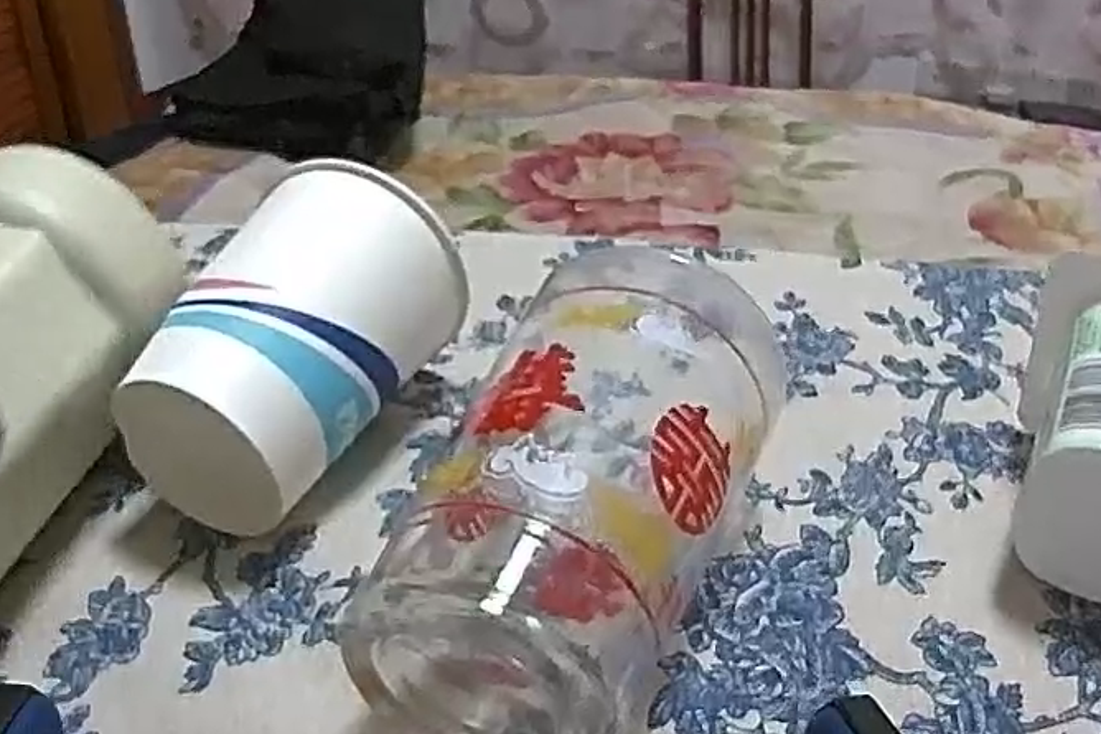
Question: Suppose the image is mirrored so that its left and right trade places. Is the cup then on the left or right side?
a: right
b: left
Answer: a

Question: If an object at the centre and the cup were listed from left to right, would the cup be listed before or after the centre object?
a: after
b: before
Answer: b

